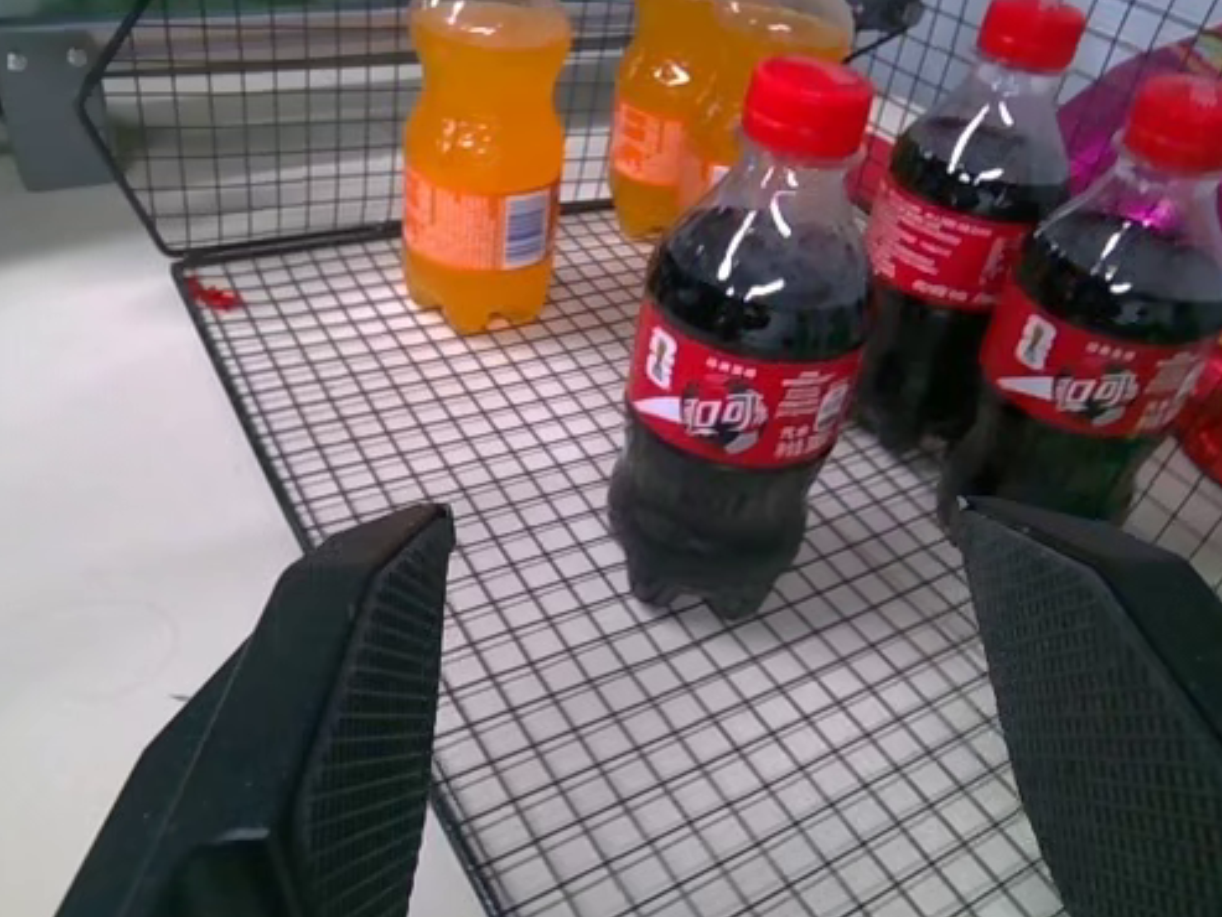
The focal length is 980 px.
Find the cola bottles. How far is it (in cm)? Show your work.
Location: (752, 335)
Edges: (701, 601), (802, 58)
Span in the image = sqrt((802 - 701)^2 + (601 - 58)^2) = 552 px
Physical span ≈ 15.1 cm
Distance = focal length * physical span / span in the image = 980 * 15.1 / 552 = 26.8 cm
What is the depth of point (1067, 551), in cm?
8.2
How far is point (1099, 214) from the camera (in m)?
0.275
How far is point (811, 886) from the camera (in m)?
0.240
